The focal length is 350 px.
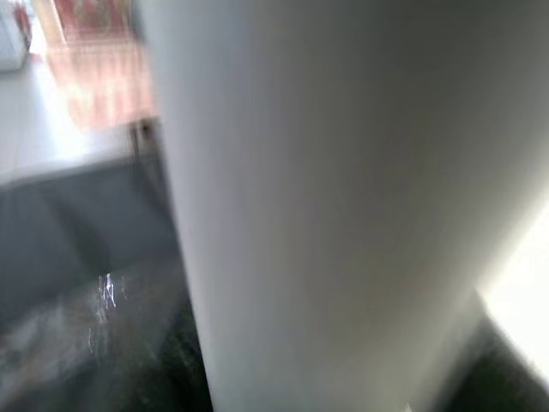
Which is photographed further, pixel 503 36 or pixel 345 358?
pixel 345 358

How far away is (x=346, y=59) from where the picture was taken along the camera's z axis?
0.041 metres

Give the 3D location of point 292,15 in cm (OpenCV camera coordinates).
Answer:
(0.2, -2.1, 3.9)

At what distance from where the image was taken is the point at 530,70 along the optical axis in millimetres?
40

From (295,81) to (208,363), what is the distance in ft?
0.182

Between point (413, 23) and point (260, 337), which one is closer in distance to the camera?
point (413, 23)

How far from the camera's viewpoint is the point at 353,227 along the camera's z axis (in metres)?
0.048

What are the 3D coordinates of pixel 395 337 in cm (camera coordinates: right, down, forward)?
(2.1, 2.3, 5.9)

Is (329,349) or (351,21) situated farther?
(329,349)

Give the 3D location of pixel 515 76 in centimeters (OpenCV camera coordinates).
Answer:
(2.8, -1.5, 4.0)

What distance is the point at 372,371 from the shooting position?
0.063 meters

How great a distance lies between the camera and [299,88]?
0.043 m

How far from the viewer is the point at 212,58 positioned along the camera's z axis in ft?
0.147

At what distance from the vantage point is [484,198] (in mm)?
48

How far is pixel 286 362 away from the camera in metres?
0.064

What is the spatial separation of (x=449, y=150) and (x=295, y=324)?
3.6cm

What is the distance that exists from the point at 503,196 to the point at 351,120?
26 mm

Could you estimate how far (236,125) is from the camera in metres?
0.047

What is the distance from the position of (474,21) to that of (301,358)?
0.184ft
